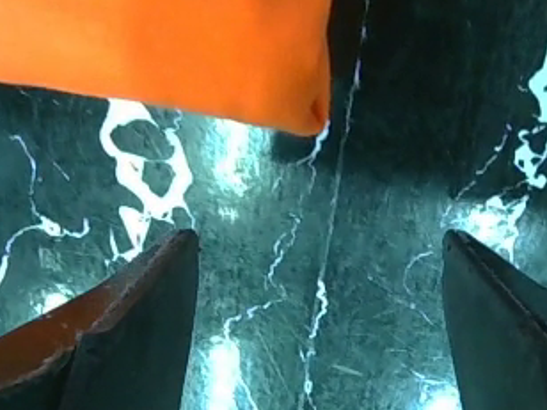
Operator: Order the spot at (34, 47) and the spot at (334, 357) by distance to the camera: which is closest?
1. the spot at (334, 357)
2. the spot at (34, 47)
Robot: 2
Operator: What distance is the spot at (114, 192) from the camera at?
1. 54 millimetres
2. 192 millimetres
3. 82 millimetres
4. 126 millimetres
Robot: 2
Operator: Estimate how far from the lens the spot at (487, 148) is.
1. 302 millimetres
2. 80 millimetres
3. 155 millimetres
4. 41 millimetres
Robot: 3
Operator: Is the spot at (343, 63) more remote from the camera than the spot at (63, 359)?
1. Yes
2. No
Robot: 1
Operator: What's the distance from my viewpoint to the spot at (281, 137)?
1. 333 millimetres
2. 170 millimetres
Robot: 2
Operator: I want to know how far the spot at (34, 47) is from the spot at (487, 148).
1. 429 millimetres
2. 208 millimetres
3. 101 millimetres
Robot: 3
